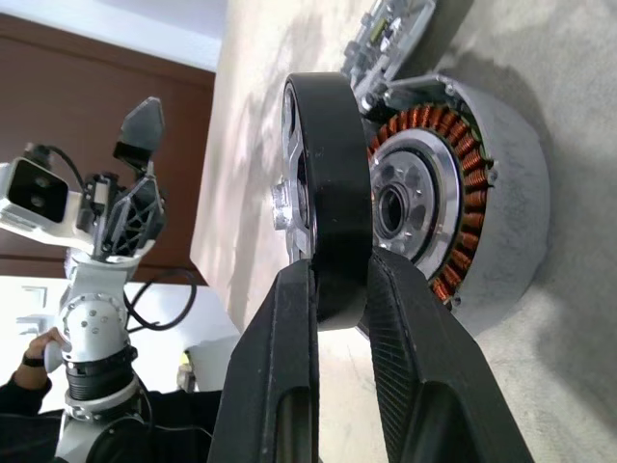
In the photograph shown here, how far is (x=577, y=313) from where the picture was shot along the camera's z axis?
0.105 m

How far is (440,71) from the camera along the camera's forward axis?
0.162 metres

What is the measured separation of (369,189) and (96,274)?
31.7cm

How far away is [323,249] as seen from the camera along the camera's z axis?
9.0 centimetres

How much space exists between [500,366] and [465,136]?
0.248ft

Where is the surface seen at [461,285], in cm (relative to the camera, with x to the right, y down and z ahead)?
(4.4, 1.5, 10.7)

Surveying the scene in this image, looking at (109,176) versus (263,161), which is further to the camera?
(263,161)

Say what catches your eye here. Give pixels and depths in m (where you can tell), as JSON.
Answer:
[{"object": "lid", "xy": [389, 33]}, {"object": "copper-wound round motor housing", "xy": [481, 212], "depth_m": 0.107}, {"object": "spoked rotor", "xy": [329, 192], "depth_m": 0.089}]

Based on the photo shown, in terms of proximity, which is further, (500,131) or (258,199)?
(258,199)

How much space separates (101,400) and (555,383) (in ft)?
1.195

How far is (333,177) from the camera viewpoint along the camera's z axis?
0.293ft

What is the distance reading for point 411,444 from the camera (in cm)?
6.5

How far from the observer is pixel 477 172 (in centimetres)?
11.0

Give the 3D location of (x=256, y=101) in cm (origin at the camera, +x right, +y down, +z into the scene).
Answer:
(-5.7, -15.6, 45.1)

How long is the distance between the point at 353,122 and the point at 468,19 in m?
0.096

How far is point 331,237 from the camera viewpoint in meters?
0.089

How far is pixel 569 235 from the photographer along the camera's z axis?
0.109 m

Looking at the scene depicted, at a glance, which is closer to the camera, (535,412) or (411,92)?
(535,412)
